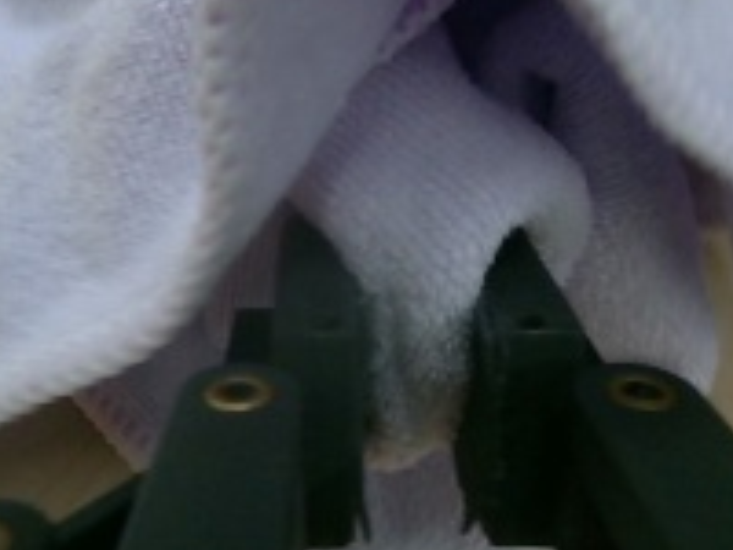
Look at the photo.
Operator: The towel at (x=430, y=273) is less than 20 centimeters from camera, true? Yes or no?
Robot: yes
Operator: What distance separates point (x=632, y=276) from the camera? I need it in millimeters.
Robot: 110 millimeters
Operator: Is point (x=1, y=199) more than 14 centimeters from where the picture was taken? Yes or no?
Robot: no
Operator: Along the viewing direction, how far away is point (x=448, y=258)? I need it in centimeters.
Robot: 8.7 centimeters
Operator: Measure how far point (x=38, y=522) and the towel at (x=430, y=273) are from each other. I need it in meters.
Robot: 0.045 meters
